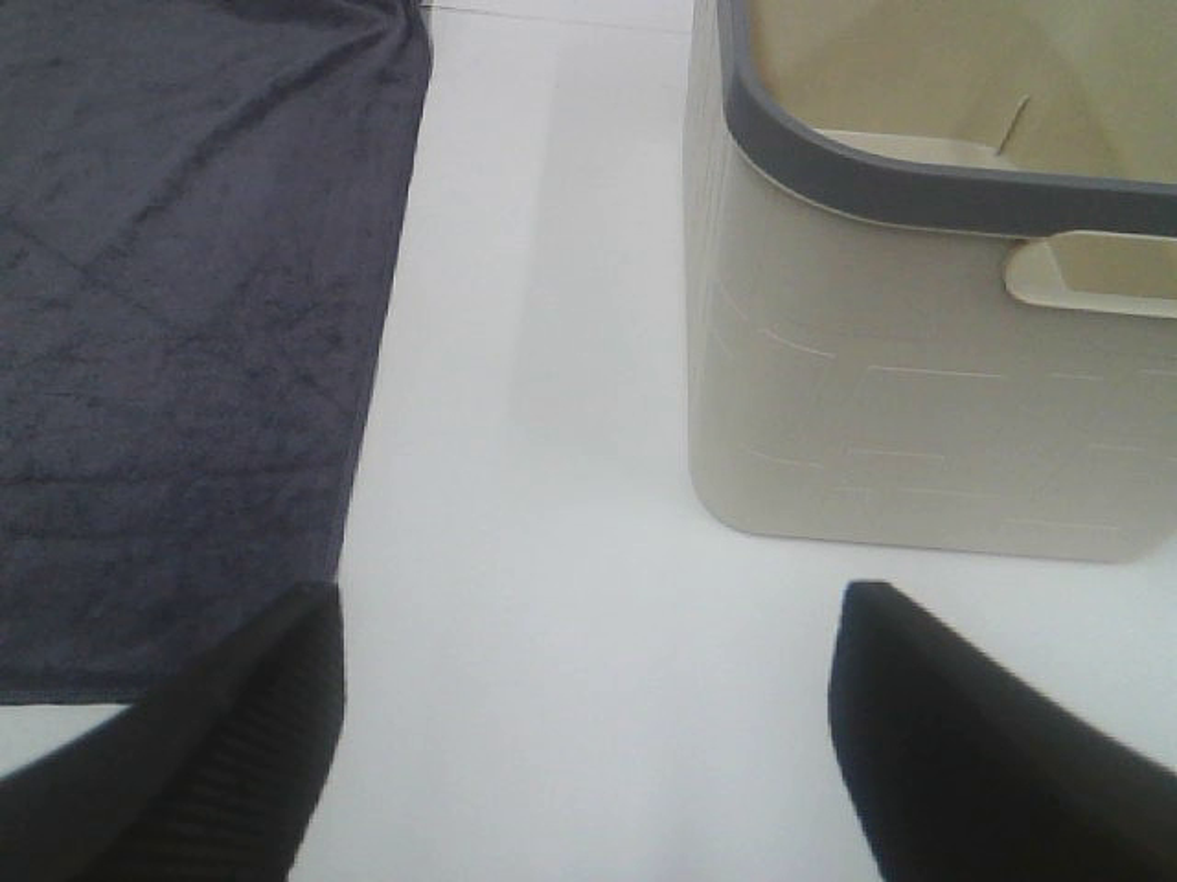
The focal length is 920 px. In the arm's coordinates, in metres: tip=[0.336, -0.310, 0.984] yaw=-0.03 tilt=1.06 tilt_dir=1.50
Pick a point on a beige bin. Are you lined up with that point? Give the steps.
Beige bin: at (933, 193)
Going straight down, the gripper lands: below the image
Gap right in the image ≈ 0.096 m
Gap up in the image ≈ 0.147 m
Image right, in the arm's axes = (cos(yaw), sin(yaw)) = (cos(-0.03), sin(-0.03)) = (1.000, -0.030)
Image up, in the arm's axes = (-sin(yaw), cos(yaw)) = (0.030, 1.000)
Move = gap right * image right + gap up * image up = 0.096 * (1.000, -0.030) + 0.147 * (0.030, 1.000) = (0.100, 0.144) m
Target = tip + move = (0.336, -0.310) + (0.100, 0.144) = (0.436, -0.166) m
Length of the move = sqrt(0.100^2 + 0.144^2) = 0.175 m
Lined up (within 0.02 m)? 0.175 >= 0.02, so no
